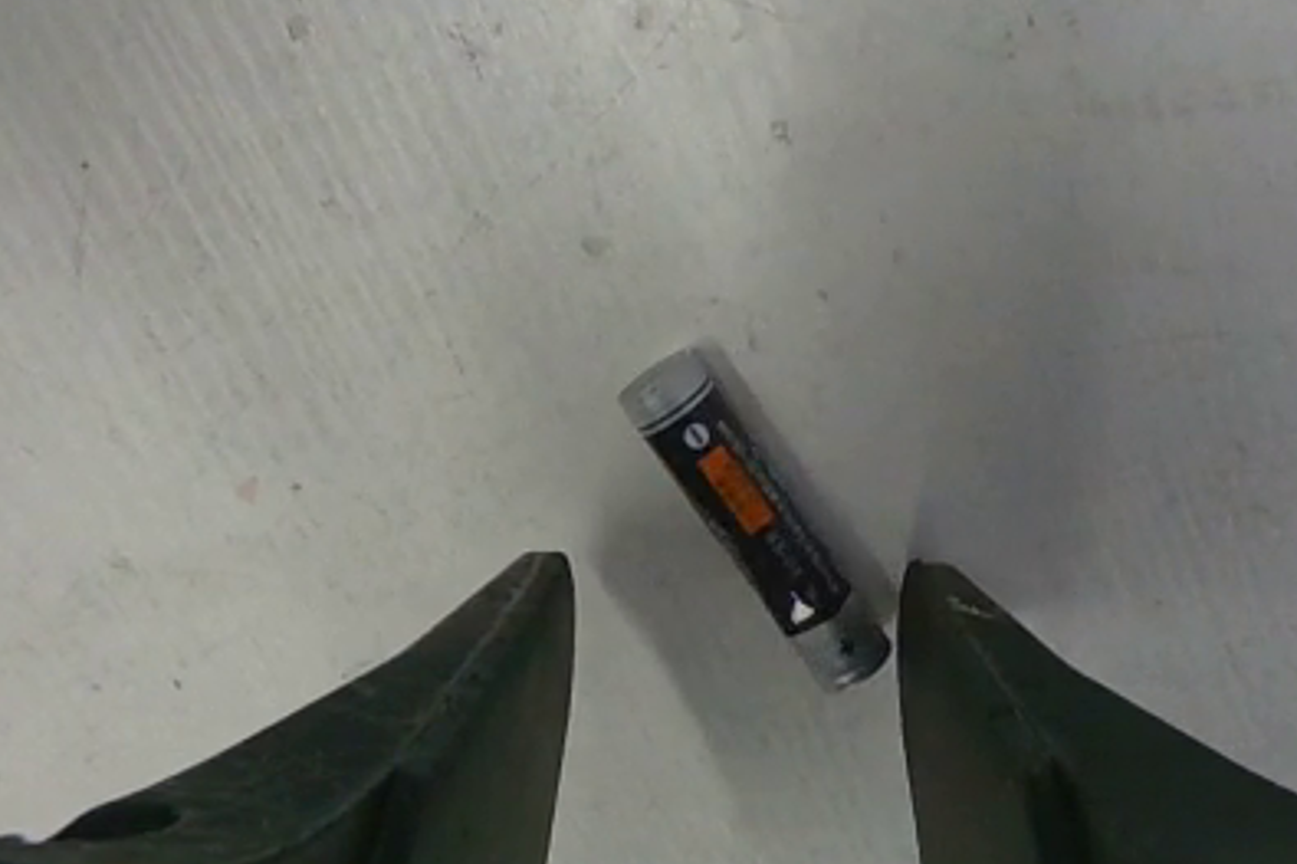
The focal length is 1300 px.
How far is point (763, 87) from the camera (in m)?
0.129
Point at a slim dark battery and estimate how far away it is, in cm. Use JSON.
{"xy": [678, 409], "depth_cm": 14.0}
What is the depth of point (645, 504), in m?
0.154
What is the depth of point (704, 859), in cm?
17.7
